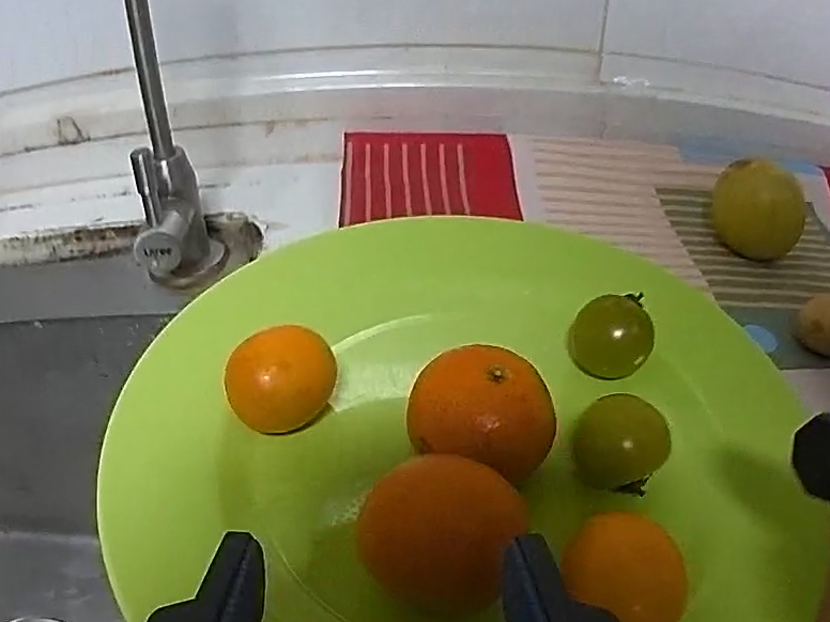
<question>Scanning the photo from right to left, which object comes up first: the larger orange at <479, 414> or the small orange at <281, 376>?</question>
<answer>the larger orange</answer>
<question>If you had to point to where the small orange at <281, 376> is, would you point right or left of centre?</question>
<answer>left</answer>
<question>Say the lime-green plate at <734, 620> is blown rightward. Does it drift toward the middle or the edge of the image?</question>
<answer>the edge</answer>
